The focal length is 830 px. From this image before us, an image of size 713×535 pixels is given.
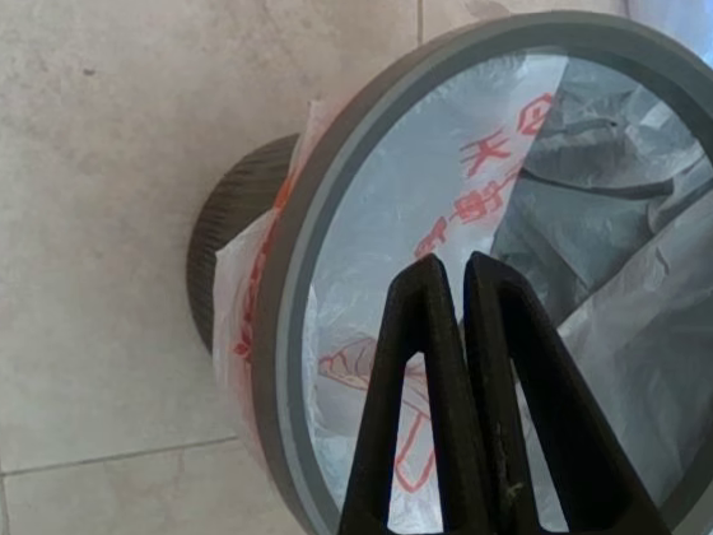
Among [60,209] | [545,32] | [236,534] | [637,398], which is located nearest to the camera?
[545,32]

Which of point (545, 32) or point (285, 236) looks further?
point (545, 32)

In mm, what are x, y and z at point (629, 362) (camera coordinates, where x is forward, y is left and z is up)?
(378, -127, -44)

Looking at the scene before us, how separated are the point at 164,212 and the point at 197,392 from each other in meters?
0.127

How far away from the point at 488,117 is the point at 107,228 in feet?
1.006

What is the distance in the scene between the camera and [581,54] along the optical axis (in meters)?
0.327

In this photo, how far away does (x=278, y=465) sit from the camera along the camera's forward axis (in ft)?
0.846

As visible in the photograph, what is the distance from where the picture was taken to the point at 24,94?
1.722 ft

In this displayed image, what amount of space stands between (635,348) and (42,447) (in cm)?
38.4

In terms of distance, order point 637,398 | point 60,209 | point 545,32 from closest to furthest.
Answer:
point 545,32, point 637,398, point 60,209

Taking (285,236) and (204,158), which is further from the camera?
(204,158)

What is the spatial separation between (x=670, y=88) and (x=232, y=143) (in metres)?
0.320

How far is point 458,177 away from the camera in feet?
1.079

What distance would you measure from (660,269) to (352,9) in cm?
32.0

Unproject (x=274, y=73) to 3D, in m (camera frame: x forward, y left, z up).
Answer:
(0.577, 0.056, 0.132)

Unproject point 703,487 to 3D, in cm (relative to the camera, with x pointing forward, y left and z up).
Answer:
(35.5, -15.4, -9.7)

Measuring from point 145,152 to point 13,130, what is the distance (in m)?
0.080

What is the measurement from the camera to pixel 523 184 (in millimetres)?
360

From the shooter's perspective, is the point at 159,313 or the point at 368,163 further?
the point at 159,313

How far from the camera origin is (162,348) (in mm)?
567

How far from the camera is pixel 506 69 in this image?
32.3cm

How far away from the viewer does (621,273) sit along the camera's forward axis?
37.6 centimetres

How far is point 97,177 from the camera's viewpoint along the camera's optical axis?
54.2 centimetres
